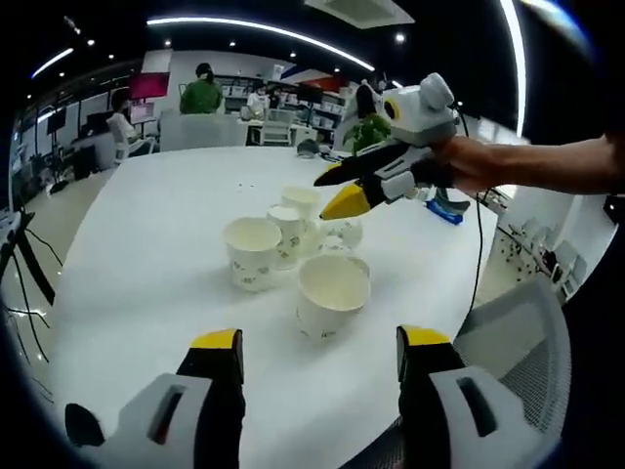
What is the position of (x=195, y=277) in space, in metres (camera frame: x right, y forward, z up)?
(-0.180, 0.264, -0.064)

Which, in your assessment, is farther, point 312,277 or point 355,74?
point 355,74

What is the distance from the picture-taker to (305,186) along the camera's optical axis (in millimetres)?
663

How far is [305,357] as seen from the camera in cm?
20.9

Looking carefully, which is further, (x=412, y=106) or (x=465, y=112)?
(x=465, y=112)

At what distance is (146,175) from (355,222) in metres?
0.711

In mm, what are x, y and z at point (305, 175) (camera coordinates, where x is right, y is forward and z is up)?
(-47, 766, 227)

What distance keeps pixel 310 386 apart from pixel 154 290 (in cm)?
24.2

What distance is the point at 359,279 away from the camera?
0.211 m

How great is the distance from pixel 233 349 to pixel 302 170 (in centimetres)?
80.1

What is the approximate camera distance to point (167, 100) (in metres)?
2.734

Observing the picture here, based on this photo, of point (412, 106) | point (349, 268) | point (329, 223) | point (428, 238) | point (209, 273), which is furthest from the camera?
point (428, 238)

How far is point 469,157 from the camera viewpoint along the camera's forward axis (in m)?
0.174

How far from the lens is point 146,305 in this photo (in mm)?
196

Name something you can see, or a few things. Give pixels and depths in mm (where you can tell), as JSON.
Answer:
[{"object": "grey mesh chair", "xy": [508, 332]}, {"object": "round white table", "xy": [146, 244], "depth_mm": 283}, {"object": "potted plant", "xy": [366, 127], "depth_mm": 757}]

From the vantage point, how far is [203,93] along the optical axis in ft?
5.206

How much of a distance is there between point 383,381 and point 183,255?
1.143 feet

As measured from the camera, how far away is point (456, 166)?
19.0 centimetres
